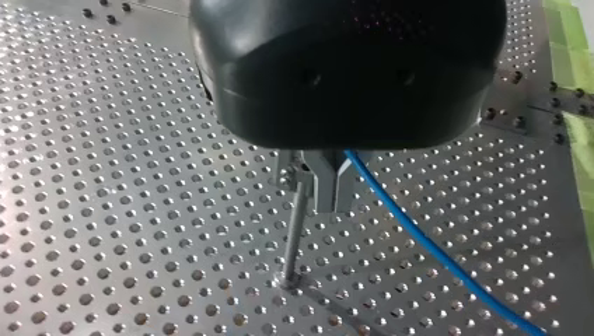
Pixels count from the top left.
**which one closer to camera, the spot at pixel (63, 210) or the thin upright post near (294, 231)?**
the thin upright post near (294, 231)

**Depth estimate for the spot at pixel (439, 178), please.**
38.1 cm

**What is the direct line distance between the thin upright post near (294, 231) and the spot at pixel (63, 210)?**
18.8 cm

